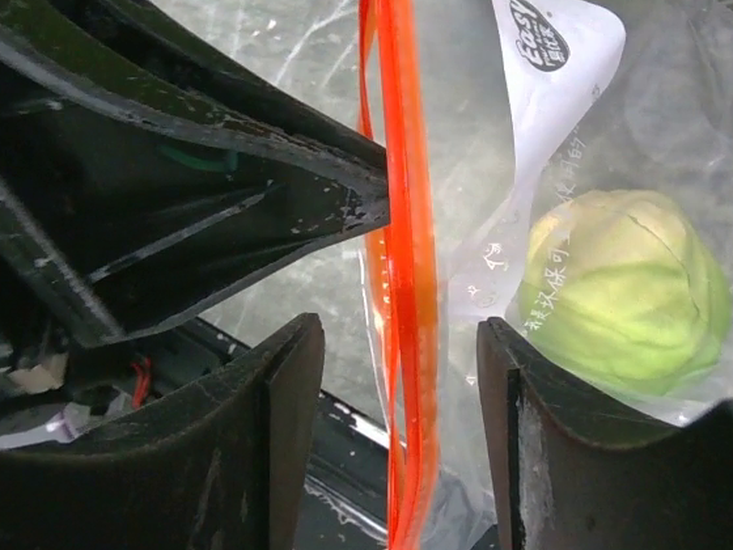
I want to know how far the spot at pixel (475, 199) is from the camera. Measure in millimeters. 332 millimeters
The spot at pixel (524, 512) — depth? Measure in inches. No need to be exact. 3 inches
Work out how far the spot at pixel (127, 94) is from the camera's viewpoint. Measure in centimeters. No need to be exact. 11 centimeters
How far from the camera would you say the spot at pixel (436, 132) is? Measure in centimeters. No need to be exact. 34 centimeters
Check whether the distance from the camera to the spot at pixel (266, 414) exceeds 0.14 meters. no
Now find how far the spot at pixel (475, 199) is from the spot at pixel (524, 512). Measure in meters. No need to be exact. 0.26 meters
